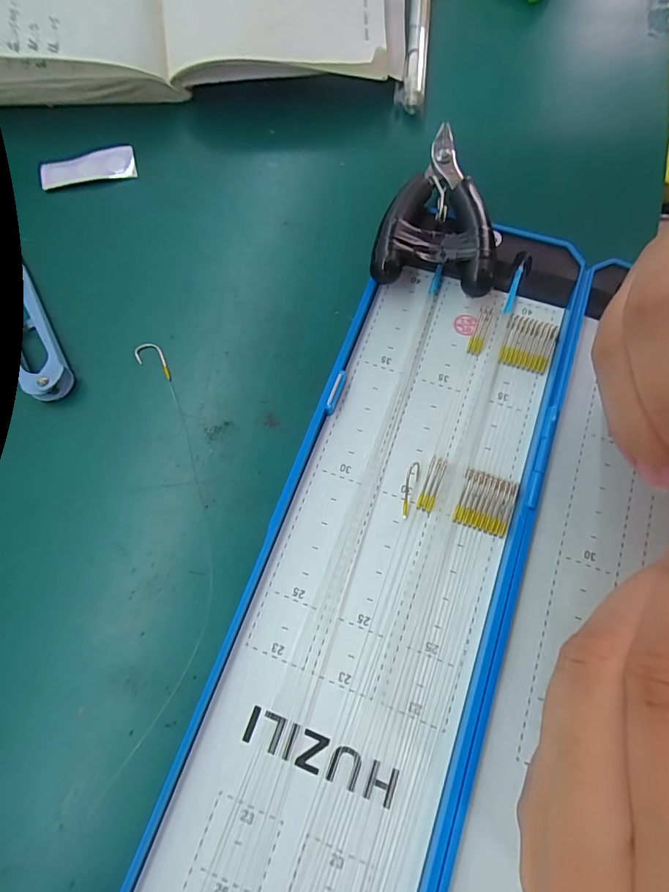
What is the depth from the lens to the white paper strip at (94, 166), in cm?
21.6
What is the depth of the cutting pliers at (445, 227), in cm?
19.5
